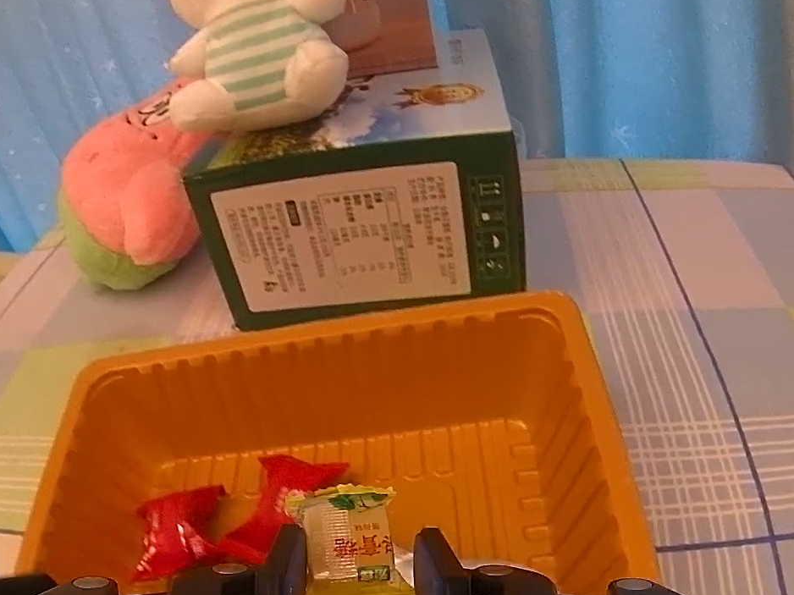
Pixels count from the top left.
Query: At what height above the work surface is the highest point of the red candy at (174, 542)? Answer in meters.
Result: 0.035
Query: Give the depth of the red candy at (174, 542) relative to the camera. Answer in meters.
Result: 0.289
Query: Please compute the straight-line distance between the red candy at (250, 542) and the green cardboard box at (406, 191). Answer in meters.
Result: 0.214
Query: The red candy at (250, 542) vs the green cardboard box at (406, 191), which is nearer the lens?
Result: red candy
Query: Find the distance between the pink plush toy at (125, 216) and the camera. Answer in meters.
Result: 0.442
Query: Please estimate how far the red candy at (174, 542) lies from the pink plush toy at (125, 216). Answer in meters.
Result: 0.270
